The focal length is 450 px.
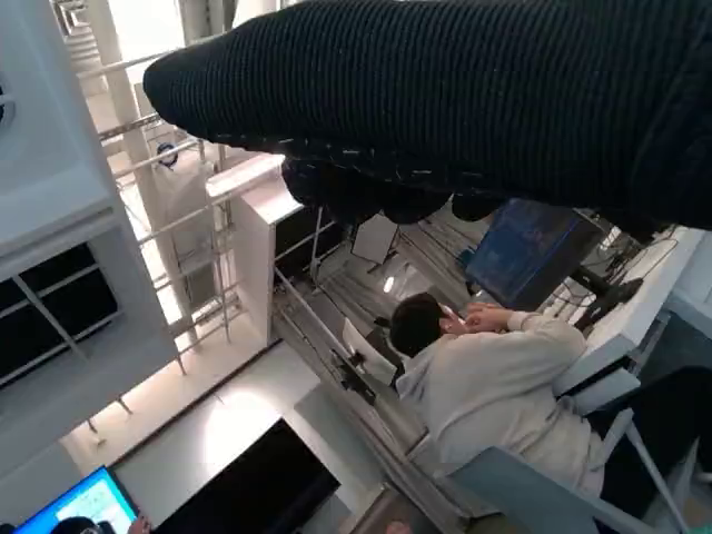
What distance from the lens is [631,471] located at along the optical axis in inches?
41.58

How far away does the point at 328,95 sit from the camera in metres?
0.065

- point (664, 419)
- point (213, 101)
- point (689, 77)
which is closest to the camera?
point (689, 77)

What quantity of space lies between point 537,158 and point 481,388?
114.0 centimetres

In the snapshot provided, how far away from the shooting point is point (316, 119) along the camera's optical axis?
0.068 meters

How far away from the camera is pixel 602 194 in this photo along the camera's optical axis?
0.188ft

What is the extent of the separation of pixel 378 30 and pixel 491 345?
3.768 feet

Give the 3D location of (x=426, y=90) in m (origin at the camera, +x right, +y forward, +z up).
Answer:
(0.010, 0.060, 0.023)

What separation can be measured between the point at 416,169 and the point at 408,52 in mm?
16

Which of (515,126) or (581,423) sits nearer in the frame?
(515,126)

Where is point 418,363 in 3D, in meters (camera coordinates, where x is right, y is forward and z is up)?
(0.178, 1.244, -0.272)

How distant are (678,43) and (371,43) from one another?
36 mm

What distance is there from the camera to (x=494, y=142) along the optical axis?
0.192ft

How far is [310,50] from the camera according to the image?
6.5cm

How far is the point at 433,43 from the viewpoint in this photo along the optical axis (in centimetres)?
5.8

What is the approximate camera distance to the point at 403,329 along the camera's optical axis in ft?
4.386

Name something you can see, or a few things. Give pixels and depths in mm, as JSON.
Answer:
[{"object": "glove", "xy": [468, 100], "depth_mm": 58}, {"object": "seated person", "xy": [490, 377], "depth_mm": 1107}]

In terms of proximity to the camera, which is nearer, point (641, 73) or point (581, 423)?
point (641, 73)
